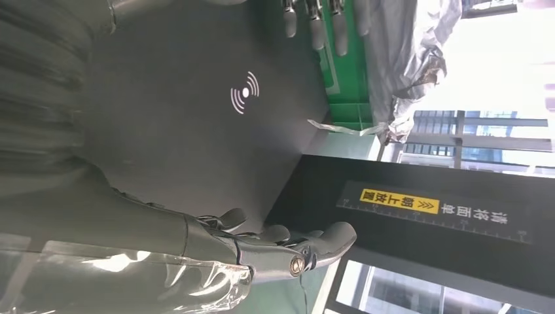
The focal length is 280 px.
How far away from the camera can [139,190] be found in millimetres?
223
